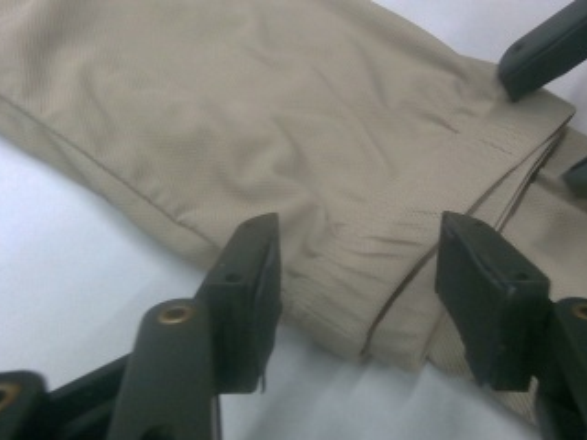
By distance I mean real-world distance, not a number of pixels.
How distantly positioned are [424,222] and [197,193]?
0.076 meters

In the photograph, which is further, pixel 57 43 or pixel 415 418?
pixel 57 43

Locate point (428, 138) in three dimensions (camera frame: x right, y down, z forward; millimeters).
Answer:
(56, -34, 160)

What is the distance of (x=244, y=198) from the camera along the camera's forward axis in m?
0.135

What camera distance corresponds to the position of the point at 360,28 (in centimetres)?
19.9

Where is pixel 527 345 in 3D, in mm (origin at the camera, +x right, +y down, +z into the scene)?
(41, 22, 66)

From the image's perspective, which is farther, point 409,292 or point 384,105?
point 384,105

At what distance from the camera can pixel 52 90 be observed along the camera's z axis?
0.172 meters

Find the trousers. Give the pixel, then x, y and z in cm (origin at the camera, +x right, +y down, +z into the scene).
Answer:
(279, 120), at (-0.5, -4.1, 16.6)

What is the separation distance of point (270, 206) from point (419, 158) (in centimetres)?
6.2

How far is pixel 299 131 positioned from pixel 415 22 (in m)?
0.111

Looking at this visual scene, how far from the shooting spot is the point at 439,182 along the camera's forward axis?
0.431ft

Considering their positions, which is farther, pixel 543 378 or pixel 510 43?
pixel 510 43

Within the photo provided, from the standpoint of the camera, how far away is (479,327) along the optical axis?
0.072 m

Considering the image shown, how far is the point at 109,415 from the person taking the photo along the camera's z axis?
61mm

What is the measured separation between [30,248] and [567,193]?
0.652 feet

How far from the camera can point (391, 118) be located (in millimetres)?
168

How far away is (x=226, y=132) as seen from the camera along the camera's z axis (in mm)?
158
